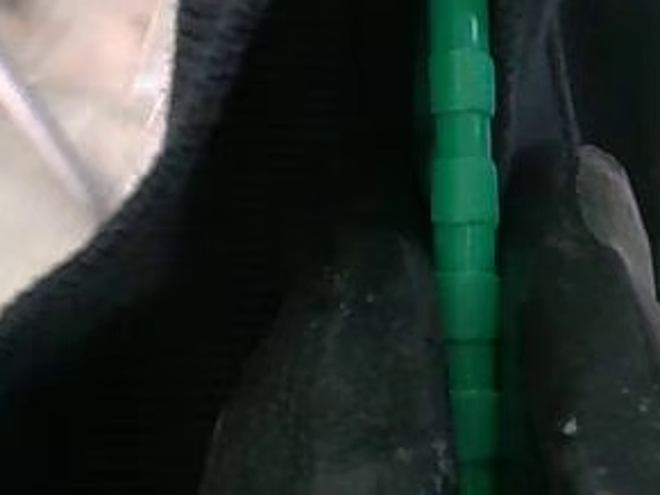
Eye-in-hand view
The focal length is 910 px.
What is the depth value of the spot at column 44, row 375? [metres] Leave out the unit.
0.07
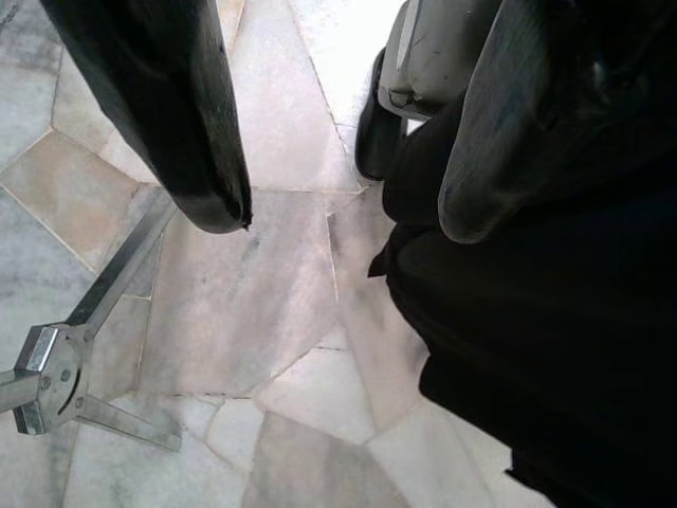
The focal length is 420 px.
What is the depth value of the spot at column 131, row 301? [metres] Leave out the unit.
0.63
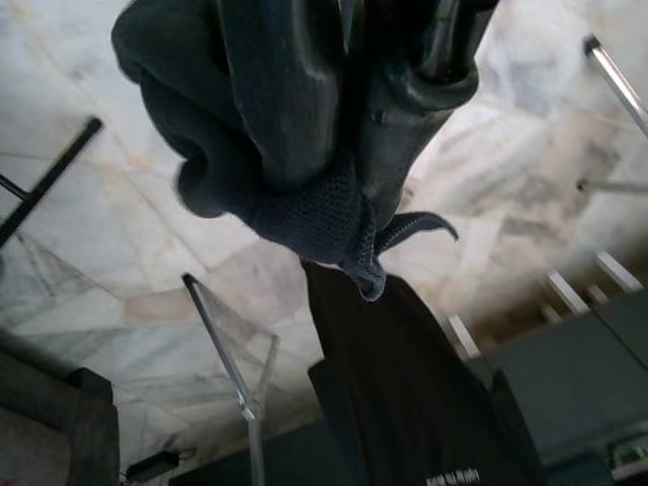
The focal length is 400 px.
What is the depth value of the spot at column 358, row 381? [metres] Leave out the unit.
0.65
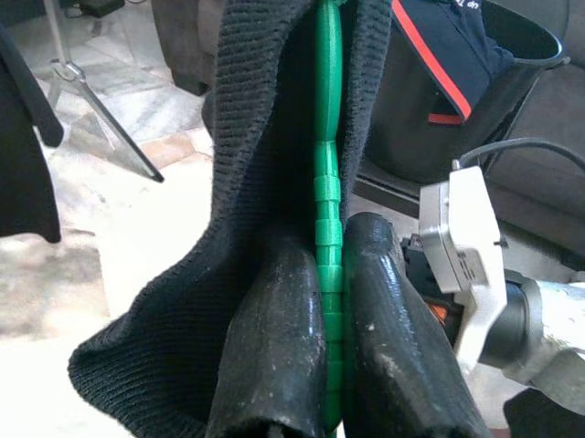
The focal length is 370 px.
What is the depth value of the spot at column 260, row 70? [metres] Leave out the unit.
0.07
